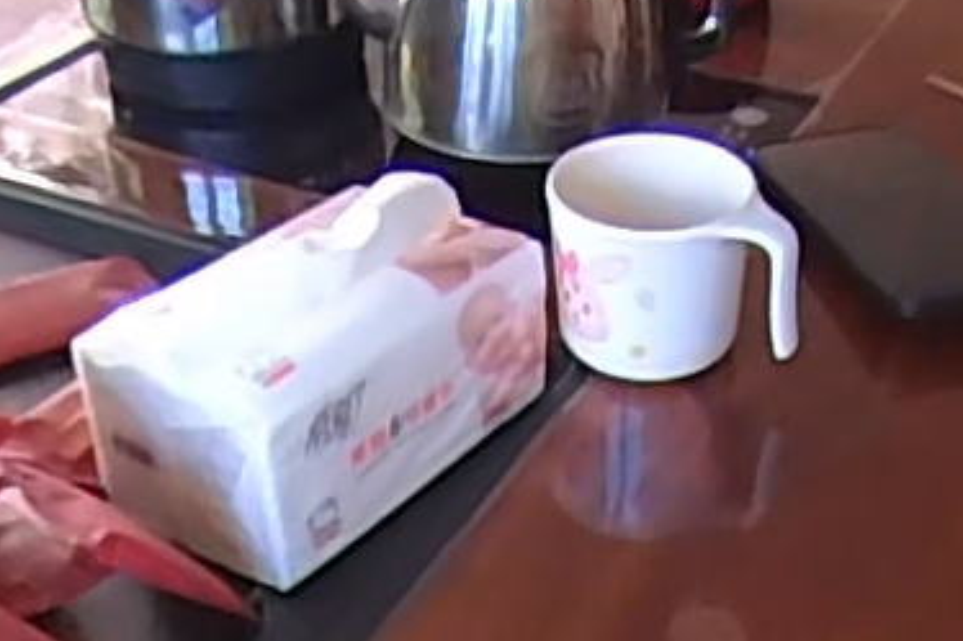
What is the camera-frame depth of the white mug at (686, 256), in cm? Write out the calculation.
Opposite edges: (551, 256), (799, 256)
Real size across the line of sight: about 9.4 cm
Apparent size = 799 - 551 = 248 px
Focal length: about 1560 px
Depth = focal length * real size / apparent size = 1560 * 9.4 / 248 = 59.1 cm
